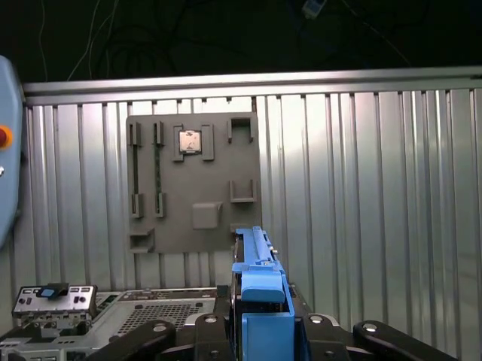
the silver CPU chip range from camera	46cm.
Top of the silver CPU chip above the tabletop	2cm.
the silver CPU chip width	3cm.
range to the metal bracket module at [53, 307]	34cm.
